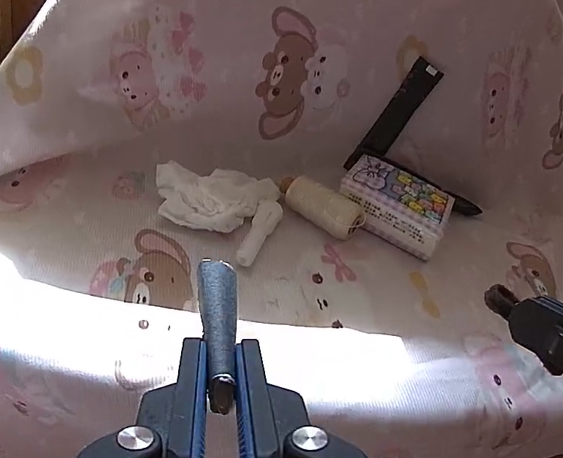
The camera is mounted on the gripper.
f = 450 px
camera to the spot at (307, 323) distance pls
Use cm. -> The camera is 22.4 centimeters from the spot at (307, 323).
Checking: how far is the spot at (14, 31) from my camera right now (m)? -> The depth is 0.626 meters.
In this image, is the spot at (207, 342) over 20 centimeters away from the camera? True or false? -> False.
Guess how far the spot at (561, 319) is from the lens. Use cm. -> It's 14.6 centimeters away.
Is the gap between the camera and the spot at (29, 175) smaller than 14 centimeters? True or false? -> False.
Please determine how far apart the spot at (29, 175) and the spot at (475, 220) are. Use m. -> ~0.330 meters
